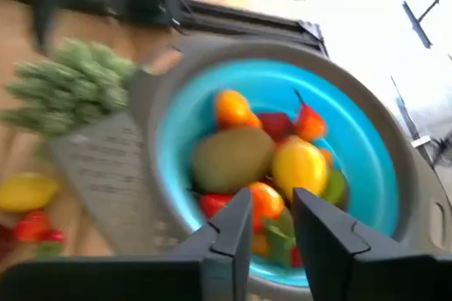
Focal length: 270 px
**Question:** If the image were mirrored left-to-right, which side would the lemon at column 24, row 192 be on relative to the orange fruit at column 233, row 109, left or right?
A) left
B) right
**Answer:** B)

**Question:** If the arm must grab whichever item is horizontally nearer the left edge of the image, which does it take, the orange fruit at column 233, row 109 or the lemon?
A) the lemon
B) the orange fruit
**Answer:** A)

